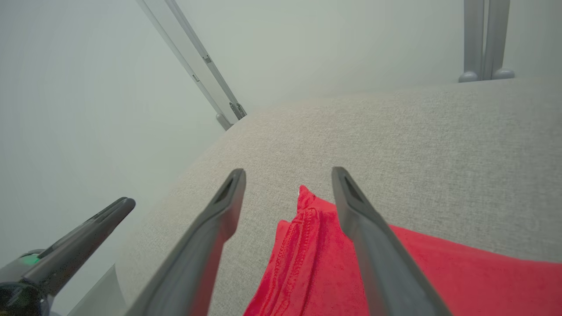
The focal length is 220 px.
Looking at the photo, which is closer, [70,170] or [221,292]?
[221,292]

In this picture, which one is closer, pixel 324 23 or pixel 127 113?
pixel 324 23

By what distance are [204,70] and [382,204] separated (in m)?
1.038

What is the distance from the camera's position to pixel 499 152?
0.626ft

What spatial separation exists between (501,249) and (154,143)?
102.5 centimetres

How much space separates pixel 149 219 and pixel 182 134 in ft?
2.194

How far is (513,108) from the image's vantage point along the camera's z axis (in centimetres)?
22.1

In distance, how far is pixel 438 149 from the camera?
0.733 feet

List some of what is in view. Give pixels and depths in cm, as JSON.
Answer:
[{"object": "red cloth", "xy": [316, 263], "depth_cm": 15.9}]

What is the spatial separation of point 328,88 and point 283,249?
2.323 feet

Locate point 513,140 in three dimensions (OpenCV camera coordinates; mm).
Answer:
(218, -15, 192)

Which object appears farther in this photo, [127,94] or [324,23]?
[127,94]

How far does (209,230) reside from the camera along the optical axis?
0.237 feet

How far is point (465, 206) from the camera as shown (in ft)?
0.563

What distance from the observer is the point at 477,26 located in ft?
1.448

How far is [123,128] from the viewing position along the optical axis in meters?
0.800

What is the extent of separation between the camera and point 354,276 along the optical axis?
0.141 meters

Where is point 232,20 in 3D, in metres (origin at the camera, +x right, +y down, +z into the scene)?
(-0.180, -0.514, 0.805)
